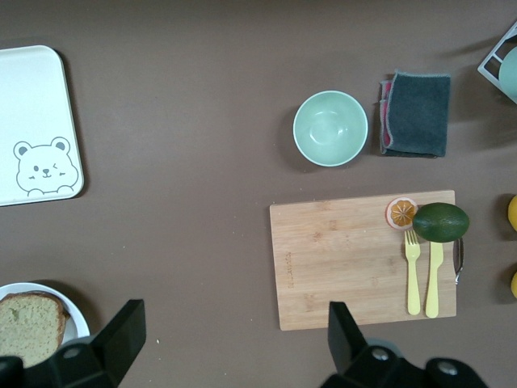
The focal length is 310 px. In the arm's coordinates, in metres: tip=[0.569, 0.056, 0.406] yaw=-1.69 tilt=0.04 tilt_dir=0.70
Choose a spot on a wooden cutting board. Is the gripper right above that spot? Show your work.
Wooden cutting board: at (338, 250)
Going straight down, the gripper lands at: (259, 208)
Error right in the image ≈ 0.141 m
Error up in the image ≈ -0.077 m
Image right, in the arm's axes = (cos(yaw), sin(yaw)) = (cos(-1.69), sin(-1.69)) = (-0.119, -0.993)
Image up, in the arm's axes = (-sin(yaw), cos(yaw)) = (0.993, -0.119)
Move = error right · image right + error up · image up = 0.141 · (-0.119, -0.993) + (-0.077) · (0.993, -0.119) = (-0.093, -0.131) m
New position = tip + move = (0.569, 0.056) + (-0.093, -0.131) = (0.476, -0.075) m
Length of the move = √((-0.093)² + (-0.131)²) = 0.161 m
Lined up (within 0.02 m)? 0.161 ≥ 0.02, so no
